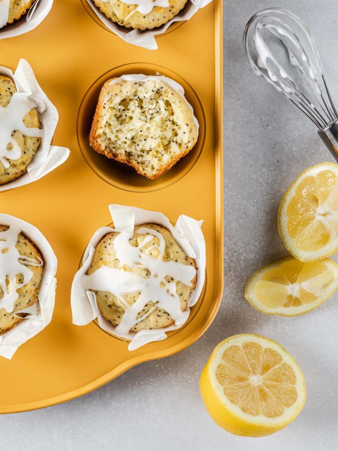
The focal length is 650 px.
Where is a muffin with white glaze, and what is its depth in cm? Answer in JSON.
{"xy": [141, 279], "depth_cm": 38.0}
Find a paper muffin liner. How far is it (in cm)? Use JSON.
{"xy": [123, 222], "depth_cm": 38.6}
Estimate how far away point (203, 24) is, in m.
0.395
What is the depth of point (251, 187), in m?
0.450
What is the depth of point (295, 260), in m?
0.443
